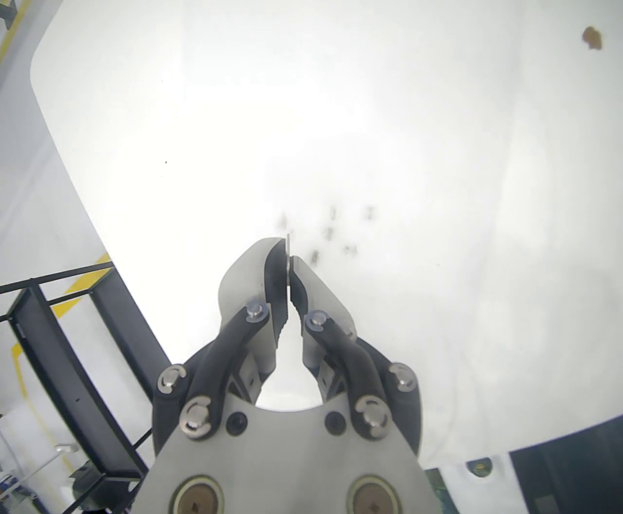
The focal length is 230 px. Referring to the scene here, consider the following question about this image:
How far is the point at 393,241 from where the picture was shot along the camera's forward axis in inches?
6.33

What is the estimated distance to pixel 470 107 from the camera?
131 mm

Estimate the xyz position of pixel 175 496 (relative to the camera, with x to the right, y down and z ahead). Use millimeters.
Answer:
(-25, 50, 45)

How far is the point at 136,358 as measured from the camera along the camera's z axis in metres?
1.197

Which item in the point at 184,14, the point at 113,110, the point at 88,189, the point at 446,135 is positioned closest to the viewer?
the point at 446,135

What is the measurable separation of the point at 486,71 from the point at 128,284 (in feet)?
1.149

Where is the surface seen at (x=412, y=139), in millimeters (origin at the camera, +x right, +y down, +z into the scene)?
(75, -76, 144)

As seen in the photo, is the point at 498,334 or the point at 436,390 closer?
the point at 498,334

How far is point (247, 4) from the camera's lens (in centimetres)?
15.6

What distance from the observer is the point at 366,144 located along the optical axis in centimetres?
15.3

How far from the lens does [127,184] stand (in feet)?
0.732

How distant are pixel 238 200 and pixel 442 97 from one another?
154 millimetres

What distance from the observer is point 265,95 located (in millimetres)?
166

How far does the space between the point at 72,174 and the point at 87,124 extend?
61mm

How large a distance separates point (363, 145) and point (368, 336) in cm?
13.9

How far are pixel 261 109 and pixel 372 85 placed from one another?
78mm

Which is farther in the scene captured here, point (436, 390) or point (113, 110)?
point (113, 110)

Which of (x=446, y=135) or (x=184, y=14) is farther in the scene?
(x=184, y=14)

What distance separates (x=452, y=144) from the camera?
0.138m

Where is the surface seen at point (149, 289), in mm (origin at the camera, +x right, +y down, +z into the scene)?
(-153, 32, 242)

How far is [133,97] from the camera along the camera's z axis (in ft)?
0.661

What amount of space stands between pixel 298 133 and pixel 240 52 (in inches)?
3.02

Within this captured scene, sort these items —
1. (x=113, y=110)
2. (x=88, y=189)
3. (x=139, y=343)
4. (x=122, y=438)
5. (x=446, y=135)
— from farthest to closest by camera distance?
1. (x=139, y=343)
2. (x=122, y=438)
3. (x=88, y=189)
4. (x=113, y=110)
5. (x=446, y=135)
